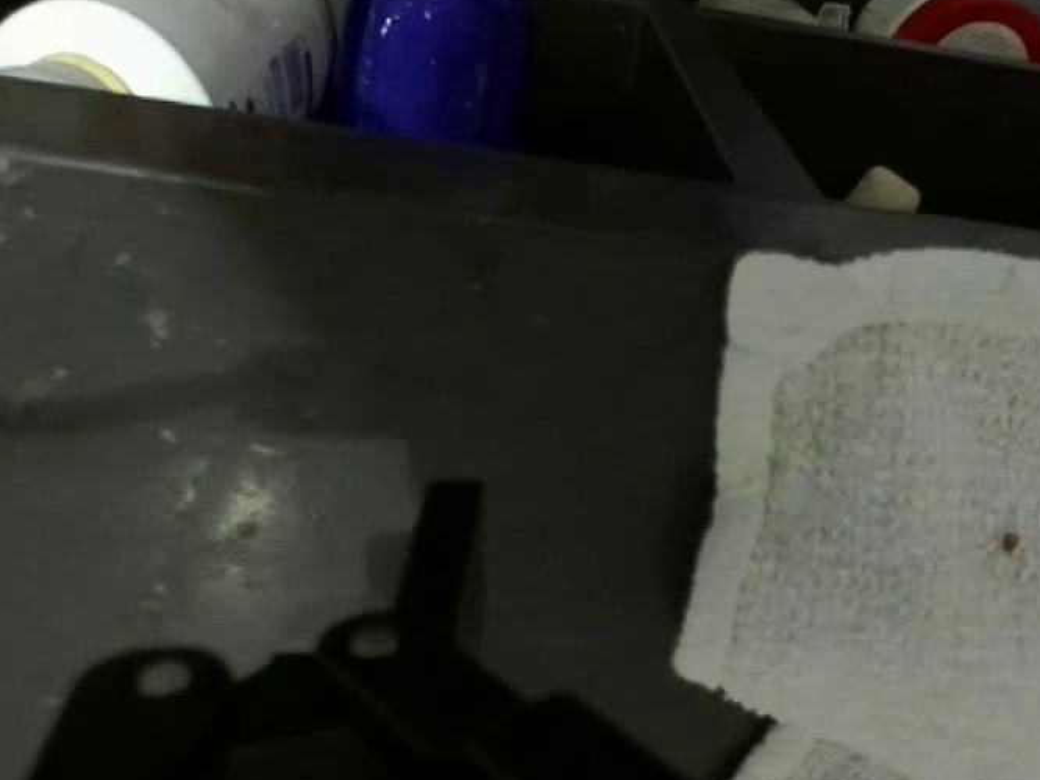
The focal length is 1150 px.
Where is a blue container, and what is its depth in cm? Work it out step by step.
Location: (438, 21)
Edge pixels: (345, 28), (528, 56)
Size in the image = sqrt((528 - 345)^2 + (56 - 28)^2) = 185 px
Physical size ≈ 7.2 cm
Distance from the camera = focal length * physical size / size in the image = 1150 * 7.2 / 185 = 44.8 cm
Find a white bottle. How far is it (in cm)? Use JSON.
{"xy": [188, 24], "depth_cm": 31.1}
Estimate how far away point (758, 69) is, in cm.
48.4
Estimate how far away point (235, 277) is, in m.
0.191
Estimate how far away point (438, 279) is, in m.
0.193
